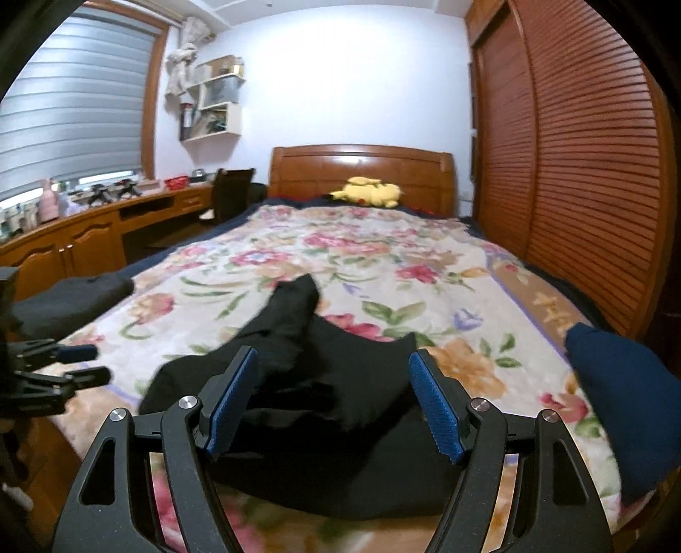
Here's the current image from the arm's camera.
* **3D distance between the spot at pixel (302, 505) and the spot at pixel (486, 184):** 1.72m.
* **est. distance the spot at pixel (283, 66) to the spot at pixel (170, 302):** 2.20m.
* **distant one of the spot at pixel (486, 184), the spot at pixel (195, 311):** The spot at pixel (486, 184).
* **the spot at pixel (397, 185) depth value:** 1.80m.
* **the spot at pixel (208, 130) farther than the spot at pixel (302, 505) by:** 1.62m.
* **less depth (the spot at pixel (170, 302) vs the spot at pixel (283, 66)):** The spot at pixel (170, 302).
